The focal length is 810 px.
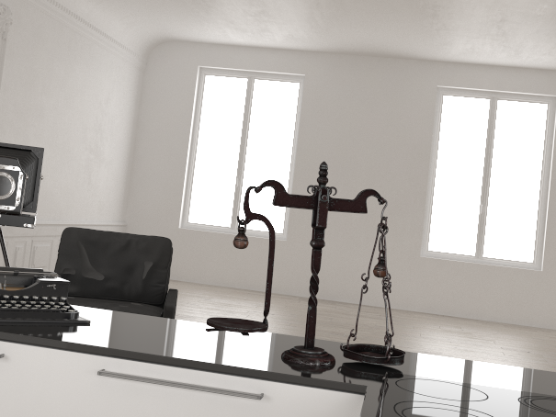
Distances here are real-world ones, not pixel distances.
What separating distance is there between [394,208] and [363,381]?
10.8 m

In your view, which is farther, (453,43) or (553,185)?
(553,185)

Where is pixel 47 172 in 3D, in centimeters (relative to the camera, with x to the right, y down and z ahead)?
(-287, -45, 1006)

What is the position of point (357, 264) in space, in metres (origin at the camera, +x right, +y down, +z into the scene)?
(1.22, 0.86, 12.51)

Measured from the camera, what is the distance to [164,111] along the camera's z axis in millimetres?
13038

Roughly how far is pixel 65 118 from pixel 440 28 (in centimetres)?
496

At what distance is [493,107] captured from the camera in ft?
40.6

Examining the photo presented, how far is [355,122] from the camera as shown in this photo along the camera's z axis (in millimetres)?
12560

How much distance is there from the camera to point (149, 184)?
1304 centimetres

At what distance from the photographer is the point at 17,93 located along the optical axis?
9.04 metres

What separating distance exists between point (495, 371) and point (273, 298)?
984 centimetres

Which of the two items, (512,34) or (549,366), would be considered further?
(512,34)

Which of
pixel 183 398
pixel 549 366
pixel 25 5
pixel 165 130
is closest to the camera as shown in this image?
pixel 183 398

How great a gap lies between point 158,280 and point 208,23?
6.44 metres

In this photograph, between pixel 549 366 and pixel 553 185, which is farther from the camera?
pixel 553 185

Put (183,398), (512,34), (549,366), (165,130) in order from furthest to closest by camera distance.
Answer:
1. (165,130)
2. (512,34)
3. (549,366)
4. (183,398)

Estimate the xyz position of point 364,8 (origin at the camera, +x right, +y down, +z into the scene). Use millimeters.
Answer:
(1050, -2430, 9756)

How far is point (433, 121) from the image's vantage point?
40.6 ft

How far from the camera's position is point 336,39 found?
11.6 m

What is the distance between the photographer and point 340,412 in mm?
1770

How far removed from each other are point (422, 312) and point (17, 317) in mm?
10671

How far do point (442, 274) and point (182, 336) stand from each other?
10.6m

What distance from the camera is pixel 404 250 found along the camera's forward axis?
40.7 feet
